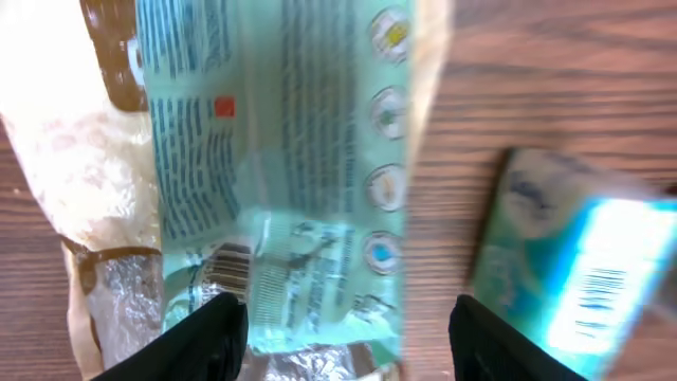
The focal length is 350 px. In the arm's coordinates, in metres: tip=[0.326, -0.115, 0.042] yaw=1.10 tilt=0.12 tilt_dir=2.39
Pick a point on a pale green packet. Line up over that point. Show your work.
Pale green packet: pixel (287, 159)
Spot straight below the gripper: (335, 293)
Offset right in the image ≈ -0.013 m
Offset up in the image ≈ 0.041 m
Image right, in the arm's axes = (cos(yaw), sin(yaw)) = (cos(1.10), sin(1.10)) = (0.454, 0.891)
Image up, in the arm's axes = (-sin(yaw), cos(yaw)) = (-0.891, 0.454)
Move = offset right * image right + offset up * image up = -0.013 * (0.454, 0.891) + 0.041 * (-0.891, 0.454) = (-0.042, 0.007) m
New position = tip + move = (0.326, -0.115) + (-0.042, 0.007) = (0.284, -0.108) m
Length of the move = sqrt((-0.042)^2 + 0.007^2) = 0.043 m
Already lined up (within 0.02 m)? 0.043 >= 0.02, so no
